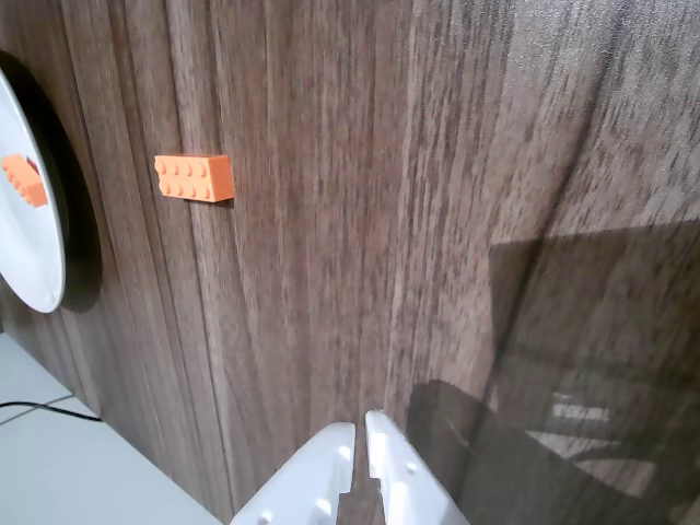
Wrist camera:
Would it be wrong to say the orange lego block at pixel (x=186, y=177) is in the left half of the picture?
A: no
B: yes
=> A
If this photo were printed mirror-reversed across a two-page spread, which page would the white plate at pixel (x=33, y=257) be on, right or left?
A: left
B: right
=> B
